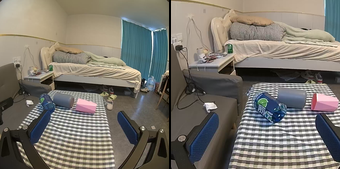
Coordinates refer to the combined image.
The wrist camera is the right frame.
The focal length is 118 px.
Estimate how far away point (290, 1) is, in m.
2.391
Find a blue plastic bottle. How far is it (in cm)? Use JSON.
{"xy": [269, 106], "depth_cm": 34.7}
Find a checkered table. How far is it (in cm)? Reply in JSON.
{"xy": [280, 150], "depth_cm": 26.7}
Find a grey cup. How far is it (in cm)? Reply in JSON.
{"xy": [292, 97], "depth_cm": 40.1}
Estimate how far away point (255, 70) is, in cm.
197.9
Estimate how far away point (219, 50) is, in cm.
150.9
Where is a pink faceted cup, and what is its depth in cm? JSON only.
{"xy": [324, 102], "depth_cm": 37.1}
